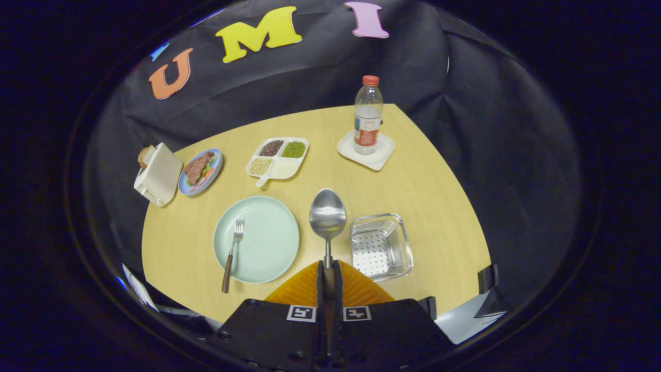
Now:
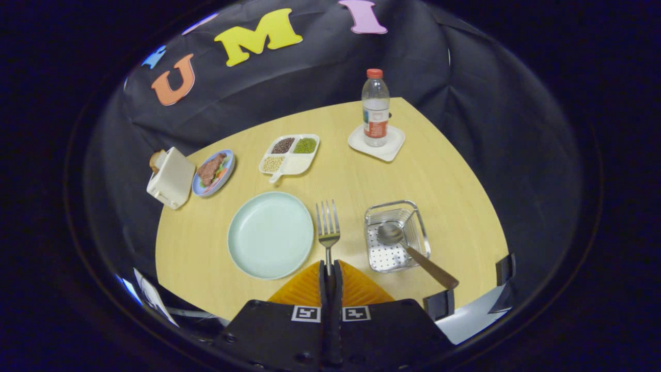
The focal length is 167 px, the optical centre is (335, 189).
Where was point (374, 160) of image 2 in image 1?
[362, 169]
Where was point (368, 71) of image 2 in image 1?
[365, 78]
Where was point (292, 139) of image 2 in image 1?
[281, 142]
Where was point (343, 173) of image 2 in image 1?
[330, 180]
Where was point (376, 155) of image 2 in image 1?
[364, 163]
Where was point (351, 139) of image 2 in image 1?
[341, 146]
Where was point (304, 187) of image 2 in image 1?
[291, 192]
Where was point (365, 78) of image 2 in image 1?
[361, 85]
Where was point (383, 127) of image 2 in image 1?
[373, 136]
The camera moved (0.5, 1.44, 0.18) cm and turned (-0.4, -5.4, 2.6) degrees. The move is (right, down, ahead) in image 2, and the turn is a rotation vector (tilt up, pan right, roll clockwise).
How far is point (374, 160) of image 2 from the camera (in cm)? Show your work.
Same point in image 1: (362, 169)
Lens distortion: small
Corrected for the turn = (362, 169) rotated by (0.4, 5.4, -2.6) degrees = (377, 166)
Parallax in y = 166 - 160 = 6 px, too small to triangulate
Depth by eye ~ 39.6 cm
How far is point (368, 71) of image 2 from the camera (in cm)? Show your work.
Same point in image 1: (365, 78)
Lens distortion: too large to triangulate
Depth by eye ~ 24.0 cm
